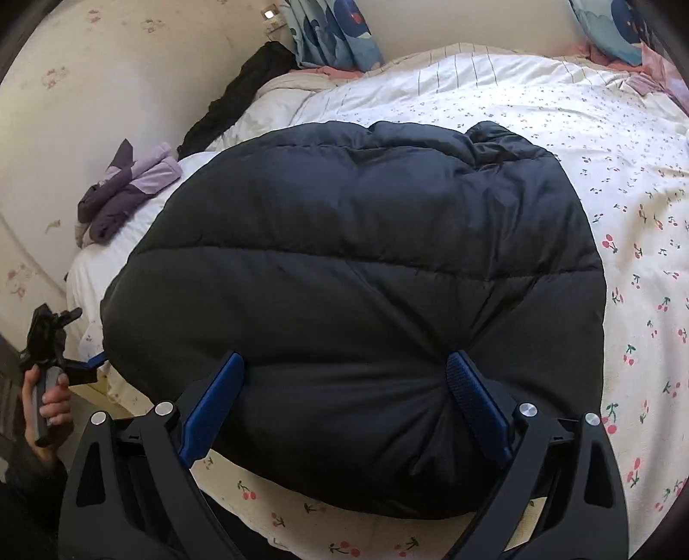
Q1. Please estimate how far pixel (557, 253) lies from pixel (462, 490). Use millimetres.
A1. 117 mm.

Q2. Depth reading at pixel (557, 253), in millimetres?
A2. 102 mm.

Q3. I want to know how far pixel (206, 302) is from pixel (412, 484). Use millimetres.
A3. 127 mm.

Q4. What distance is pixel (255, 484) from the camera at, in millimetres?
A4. 128 mm.

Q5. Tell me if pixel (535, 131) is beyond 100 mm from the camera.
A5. Yes.

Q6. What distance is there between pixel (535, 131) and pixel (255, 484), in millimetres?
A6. 496 mm.

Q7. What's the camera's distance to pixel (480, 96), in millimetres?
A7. 408 mm.

